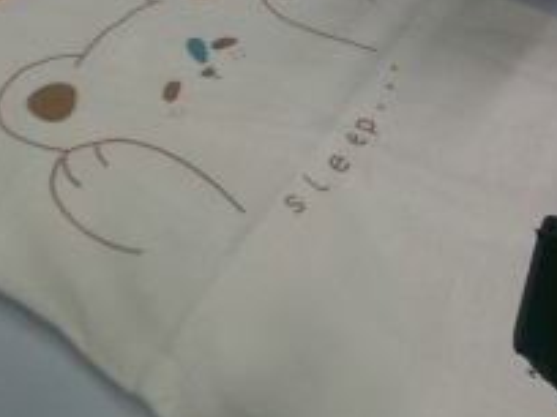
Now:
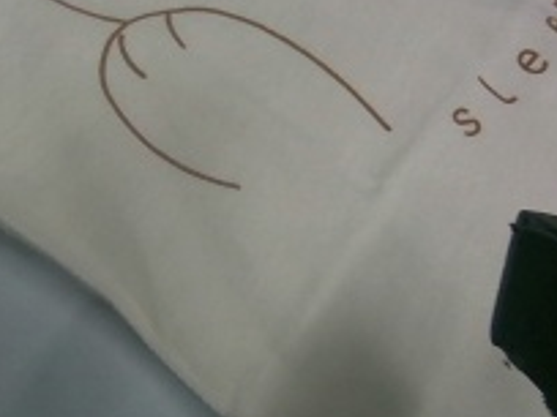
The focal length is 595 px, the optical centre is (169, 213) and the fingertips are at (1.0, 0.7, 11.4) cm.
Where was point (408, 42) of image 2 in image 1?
[257, 154]
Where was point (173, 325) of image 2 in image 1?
[98, 339]
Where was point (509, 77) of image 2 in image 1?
[323, 174]
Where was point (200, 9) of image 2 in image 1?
[118, 140]
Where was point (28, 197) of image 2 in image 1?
[4, 265]
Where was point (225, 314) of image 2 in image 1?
[131, 331]
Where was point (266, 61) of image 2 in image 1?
[161, 171]
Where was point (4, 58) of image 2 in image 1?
out of view
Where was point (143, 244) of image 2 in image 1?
[79, 291]
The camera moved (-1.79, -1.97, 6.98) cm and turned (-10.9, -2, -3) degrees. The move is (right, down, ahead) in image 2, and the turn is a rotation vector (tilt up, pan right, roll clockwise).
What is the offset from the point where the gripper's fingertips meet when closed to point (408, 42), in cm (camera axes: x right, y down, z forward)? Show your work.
Same point in image 1: (257, 154)
Lens distortion: small
Corrected for the turn = (257, 154) rotated by (10.9, 2, 3) degrees = (288, 41)
Shift in x = 288 - 408 = -120 px
Pixels from centre = 288 - 169 = 119 px
Depth = (focal length · move right - pixels from centre · move ahead) / shift = (595 · (-1.79) - 119 · 6.98) / (-120) = (-1065.05 - 830.62) / (-120) = -1895.67 / (-120) = 15.8 cm
Right of the camera = (x - centre x) · depth / focal length = (408 - 169) · 15.8 / 595 = 6.3 cm
Down from the camera = (y - centre y) · depth / focal length = (42 - 213) · 15.8 / 595 = -4.5 cm
Offset = (right, down, depth) - fingertips = (6.3, -4.5, 15.8) - (1.0, 0.7, 11.4) = (5.3, -5.2, 4.4) cm
If I closed now, would that point be between the fingertips? no
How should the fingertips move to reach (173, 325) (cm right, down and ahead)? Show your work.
Same point in image 1: (98, 339)
Lens distortion: small
Corrected for the turn = (98, 339) rotated by (10.9, 2, 3) degrees = (117, 221)
Shift in y = 221 - 325 = -104 px
Pixels from centre = 221 - 213 = 8 px
Depth = (focal length · move down - pixels from centre · move ahead) / shift = (595 · (-1.97) - 8 · 6.98) / (-104) = (-1172.15 - 55.84) / (-104) = -1227.99 / (-104) = 11.8 cm
Right of the camera = (x - centre x) · depth / focal length = (173 - 169) · 11.8 / 595 = 0.1 cm
Down from the camera = (y - centre y) · depth / focal length = (325 - 213) · 11.8 / 595 = 2.2 cm
Offset = (right, down, depth) - fingertips = (0.1, 2.2, 11.8) - (1.0, 0.7, 11.4) = (-0.9, 1.5, 0.4) cm
If I closed now, would that point be between the fingertips? maybe
